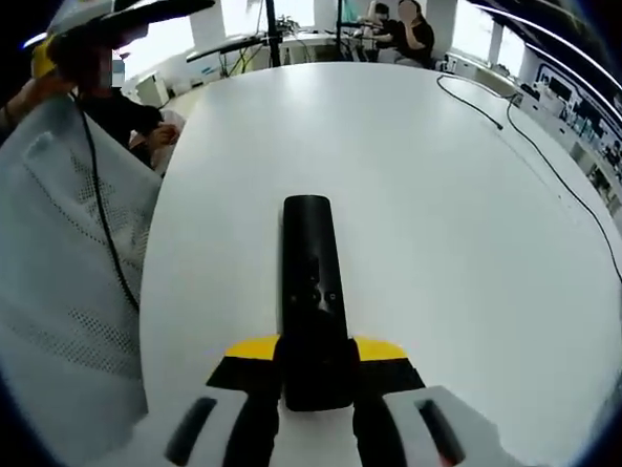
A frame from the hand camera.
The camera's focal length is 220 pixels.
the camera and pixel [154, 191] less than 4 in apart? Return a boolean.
False
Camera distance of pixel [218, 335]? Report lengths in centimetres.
12.8 cm
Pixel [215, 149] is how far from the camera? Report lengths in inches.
10.1 in
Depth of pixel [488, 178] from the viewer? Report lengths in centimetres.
20.7 cm
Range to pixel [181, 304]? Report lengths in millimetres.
141 mm
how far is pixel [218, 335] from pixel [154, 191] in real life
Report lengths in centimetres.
19.9 cm
